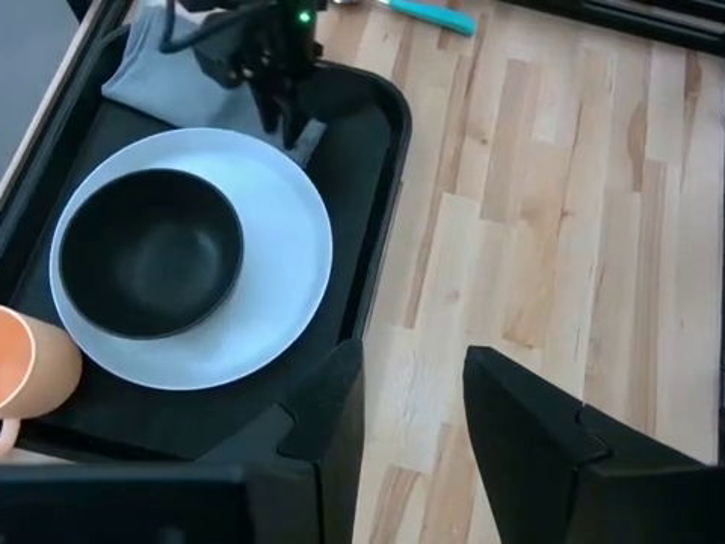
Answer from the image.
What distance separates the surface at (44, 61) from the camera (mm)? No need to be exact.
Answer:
1482 millimeters.
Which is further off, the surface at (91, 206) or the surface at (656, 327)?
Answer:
The surface at (656, 327).
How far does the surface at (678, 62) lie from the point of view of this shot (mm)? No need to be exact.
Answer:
602 millimeters.
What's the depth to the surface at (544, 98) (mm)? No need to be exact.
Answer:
574 millimeters.
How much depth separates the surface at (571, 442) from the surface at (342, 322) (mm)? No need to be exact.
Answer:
418 millimeters.
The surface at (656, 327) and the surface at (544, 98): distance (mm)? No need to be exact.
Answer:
287 millimeters.
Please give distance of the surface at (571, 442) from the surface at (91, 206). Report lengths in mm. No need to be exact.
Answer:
447 millimeters.
